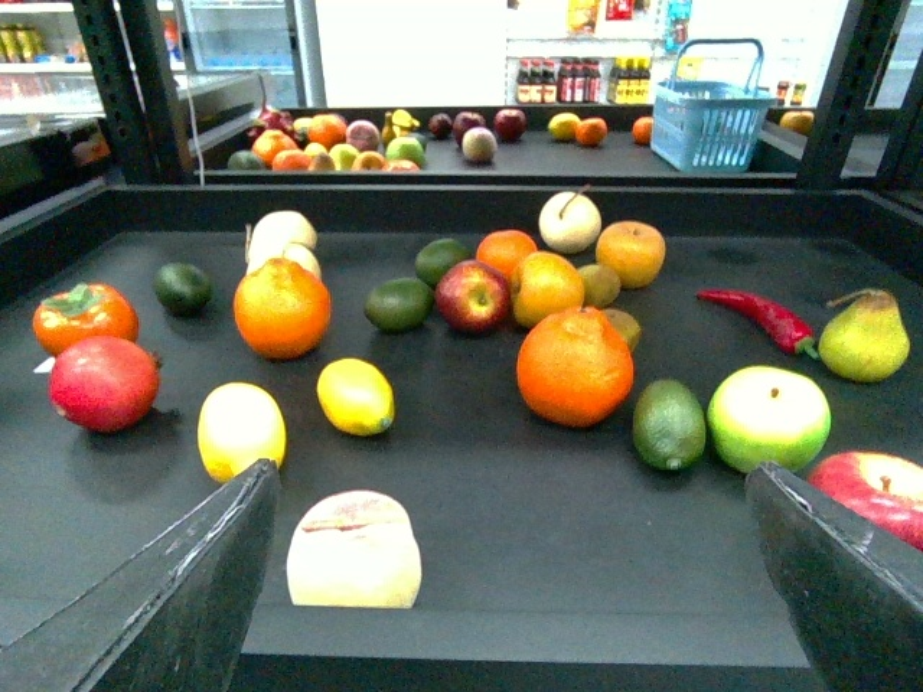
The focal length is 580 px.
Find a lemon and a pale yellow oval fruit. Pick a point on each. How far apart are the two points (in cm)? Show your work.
Lemon: at (356, 394), depth ≈ 49.1 cm
Pale yellow oval fruit: at (241, 430), depth ≈ 44.0 cm
Offset across the image ≈ 8.4 cm
Depth offset = 49.1 - 44.0 = 5.1 cm
Total distance = sqrt(offset across the image^2 + depth offset^2) = sqrt(8.4^2 + 5.1^2) = 9.8 cm
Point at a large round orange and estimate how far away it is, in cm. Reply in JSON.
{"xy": [281, 309], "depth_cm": 58.5}
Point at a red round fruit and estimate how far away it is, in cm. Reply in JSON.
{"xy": [101, 382], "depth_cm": 47.8}
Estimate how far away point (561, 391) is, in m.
0.491
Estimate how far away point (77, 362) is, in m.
0.478
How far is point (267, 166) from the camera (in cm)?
135.3
